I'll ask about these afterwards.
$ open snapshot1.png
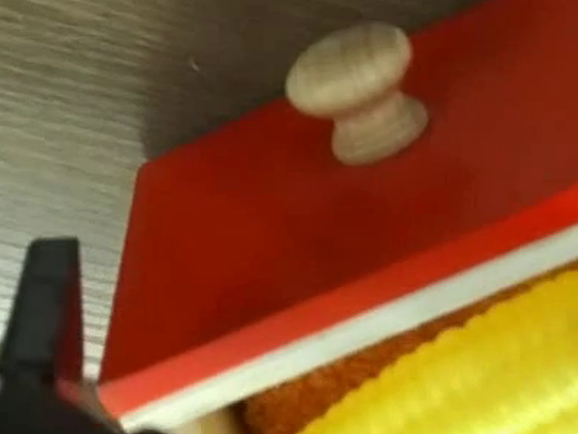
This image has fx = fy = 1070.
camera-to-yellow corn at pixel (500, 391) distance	0.187 metres
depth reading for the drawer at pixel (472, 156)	0.182 metres
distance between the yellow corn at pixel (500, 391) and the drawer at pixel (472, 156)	0.040 metres
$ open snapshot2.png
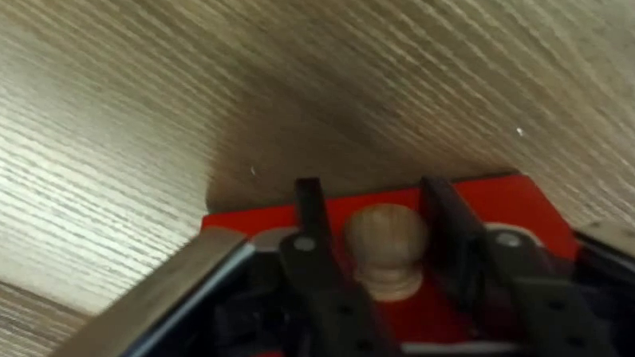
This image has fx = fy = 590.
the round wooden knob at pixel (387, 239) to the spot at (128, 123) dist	0.093 metres
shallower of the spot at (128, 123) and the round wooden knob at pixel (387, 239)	the round wooden knob at pixel (387, 239)
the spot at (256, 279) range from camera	0.122 metres
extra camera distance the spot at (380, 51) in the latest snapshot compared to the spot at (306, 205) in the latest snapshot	0.033 metres
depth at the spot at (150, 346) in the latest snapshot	0.093 metres
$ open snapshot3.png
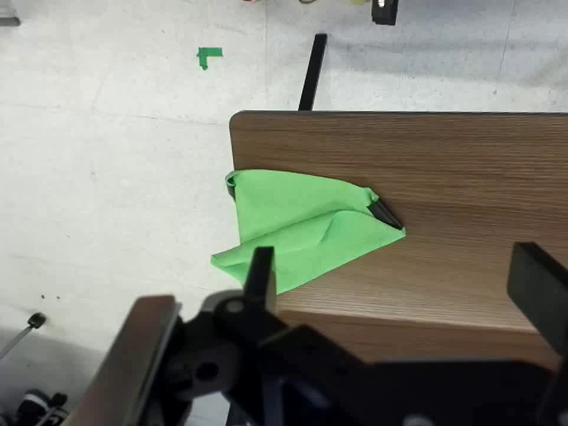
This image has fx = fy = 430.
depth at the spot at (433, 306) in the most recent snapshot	0.570 metres
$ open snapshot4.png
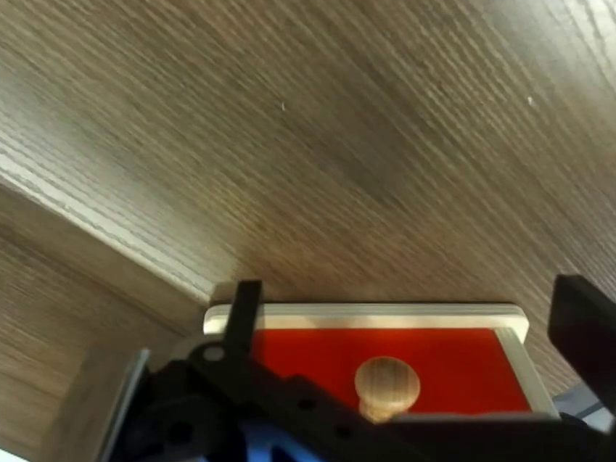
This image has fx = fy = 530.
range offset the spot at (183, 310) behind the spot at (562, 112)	0.052 metres
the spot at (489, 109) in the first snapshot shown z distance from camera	0.193 metres
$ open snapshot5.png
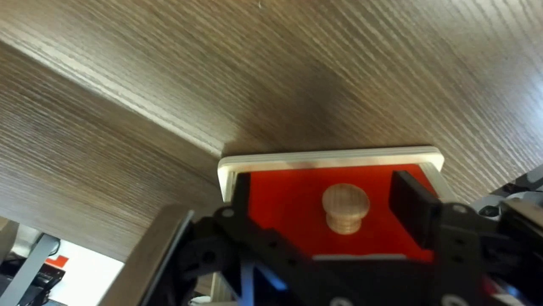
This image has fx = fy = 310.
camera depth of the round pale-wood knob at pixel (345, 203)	0.168 metres
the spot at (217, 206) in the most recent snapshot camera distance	0.248 metres
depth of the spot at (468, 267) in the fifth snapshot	0.082 metres
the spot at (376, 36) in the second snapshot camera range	0.179 metres
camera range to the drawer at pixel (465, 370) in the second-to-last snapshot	0.219 metres
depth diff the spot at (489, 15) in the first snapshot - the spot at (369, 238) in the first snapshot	0.054 metres
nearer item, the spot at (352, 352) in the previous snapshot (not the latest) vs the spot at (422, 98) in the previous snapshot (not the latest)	the spot at (422, 98) in the previous snapshot (not the latest)
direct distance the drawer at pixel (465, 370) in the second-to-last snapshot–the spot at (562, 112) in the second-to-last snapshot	0.109 metres
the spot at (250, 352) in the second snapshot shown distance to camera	0.122 metres
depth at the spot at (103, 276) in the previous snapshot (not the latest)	0.239 metres
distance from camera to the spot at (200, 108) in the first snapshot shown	0.251 metres
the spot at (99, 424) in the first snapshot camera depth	0.101 metres
